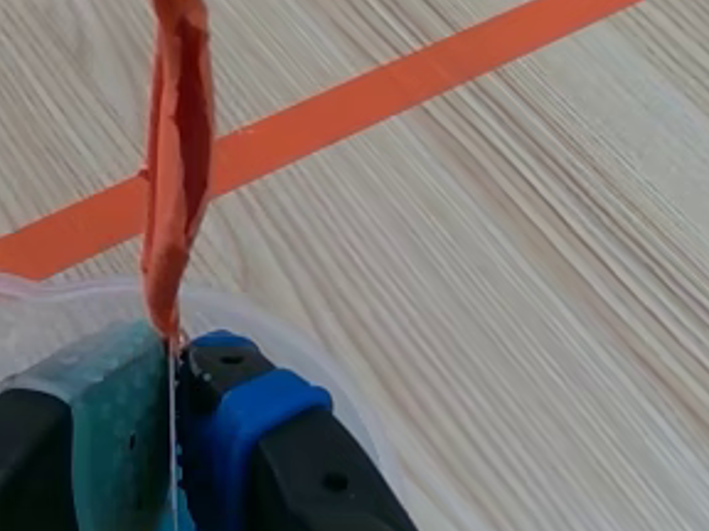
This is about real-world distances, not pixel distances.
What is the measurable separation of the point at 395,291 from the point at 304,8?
11.9cm

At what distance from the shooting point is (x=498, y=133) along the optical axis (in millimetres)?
326

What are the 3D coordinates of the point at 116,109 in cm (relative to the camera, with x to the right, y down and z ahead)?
(-7.8, -5.1, 31.3)

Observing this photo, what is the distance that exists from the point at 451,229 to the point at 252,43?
0.10 m

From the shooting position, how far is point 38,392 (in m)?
0.10

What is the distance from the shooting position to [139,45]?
32.9cm

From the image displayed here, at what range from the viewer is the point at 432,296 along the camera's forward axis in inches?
11.35

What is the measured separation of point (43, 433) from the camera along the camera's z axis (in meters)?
0.09

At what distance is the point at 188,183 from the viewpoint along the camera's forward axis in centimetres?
10.2

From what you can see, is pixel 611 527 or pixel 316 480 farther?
pixel 611 527

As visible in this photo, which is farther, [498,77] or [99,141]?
[498,77]

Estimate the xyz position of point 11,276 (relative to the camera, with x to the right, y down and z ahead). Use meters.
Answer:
(-0.100, 0.003, 0.274)

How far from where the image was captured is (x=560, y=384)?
277mm

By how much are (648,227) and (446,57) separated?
0.296 ft

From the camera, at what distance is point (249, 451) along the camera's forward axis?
0.318ft

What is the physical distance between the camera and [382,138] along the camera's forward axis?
0.32 meters

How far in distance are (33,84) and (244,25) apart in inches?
2.98

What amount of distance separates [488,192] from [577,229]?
30 millimetres

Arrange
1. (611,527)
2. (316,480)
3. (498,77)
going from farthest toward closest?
(498,77), (611,527), (316,480)

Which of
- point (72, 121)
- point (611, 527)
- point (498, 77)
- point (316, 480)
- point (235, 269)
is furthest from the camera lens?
point (498, 77)

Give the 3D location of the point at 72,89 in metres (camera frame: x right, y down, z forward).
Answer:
(-0.093, -0.058, 0.316)

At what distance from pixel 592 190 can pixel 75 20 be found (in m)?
0.18

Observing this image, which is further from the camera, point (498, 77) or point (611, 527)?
point (498, 77)
